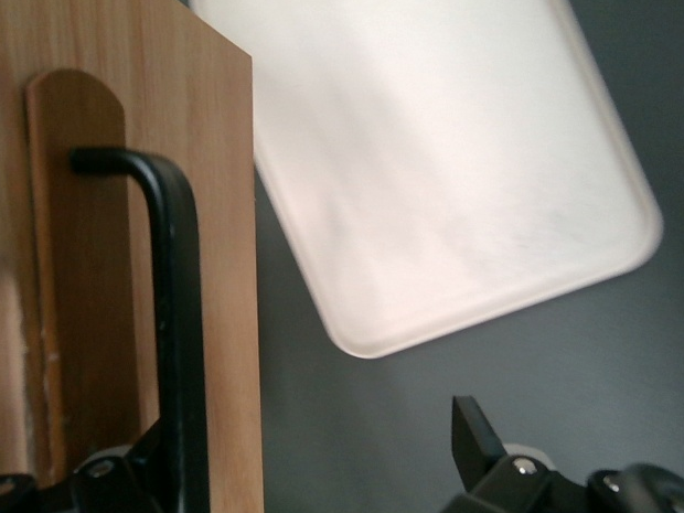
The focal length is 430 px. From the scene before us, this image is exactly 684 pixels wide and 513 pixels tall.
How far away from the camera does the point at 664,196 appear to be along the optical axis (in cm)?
30.1

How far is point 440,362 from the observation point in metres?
0.362

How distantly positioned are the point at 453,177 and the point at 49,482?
1.020 ft

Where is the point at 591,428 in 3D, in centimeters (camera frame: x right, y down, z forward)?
(19.9, 13.7, 33.1)

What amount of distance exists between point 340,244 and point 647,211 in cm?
23.7

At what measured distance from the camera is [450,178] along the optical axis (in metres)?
0.344

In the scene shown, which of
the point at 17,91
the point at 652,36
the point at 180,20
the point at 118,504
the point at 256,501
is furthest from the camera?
the point at 652,36

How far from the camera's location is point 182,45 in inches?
6.46

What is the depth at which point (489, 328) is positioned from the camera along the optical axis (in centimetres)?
34.8

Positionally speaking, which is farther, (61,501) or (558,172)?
(558,172)

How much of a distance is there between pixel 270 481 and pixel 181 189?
397 millimetres

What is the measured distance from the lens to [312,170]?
0.377m

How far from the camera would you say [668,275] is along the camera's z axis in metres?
0.305

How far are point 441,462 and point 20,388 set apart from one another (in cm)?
34.7

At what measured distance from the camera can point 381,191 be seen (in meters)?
0.361

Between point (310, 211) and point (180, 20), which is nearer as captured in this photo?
point (180, 20)

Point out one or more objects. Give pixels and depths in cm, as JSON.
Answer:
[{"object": "thin black bar handle", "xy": [173, 280], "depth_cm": 10.7}]

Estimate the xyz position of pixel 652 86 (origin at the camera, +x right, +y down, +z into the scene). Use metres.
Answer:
(0.221, -0.121, 0.297)
